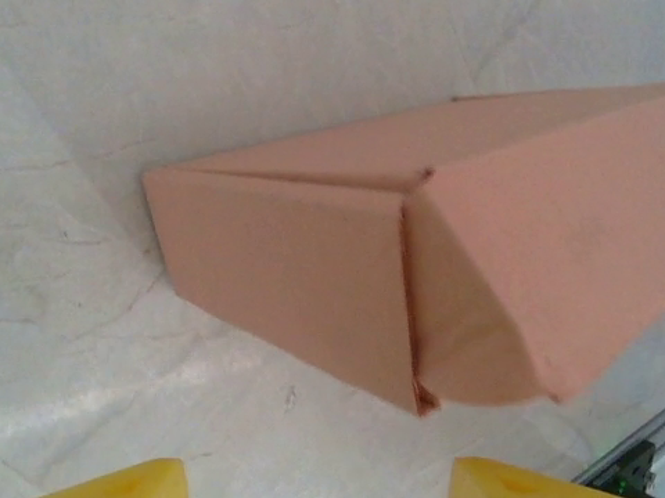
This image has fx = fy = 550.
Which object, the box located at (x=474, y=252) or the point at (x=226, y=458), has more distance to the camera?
point at (x=226, y=458)

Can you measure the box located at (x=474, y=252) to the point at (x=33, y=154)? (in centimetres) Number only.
12.0

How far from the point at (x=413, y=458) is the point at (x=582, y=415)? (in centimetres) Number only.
20.8

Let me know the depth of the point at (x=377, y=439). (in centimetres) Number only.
26.0

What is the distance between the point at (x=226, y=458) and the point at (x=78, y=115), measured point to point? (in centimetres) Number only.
13.2

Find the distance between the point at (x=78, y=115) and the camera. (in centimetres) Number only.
14.7

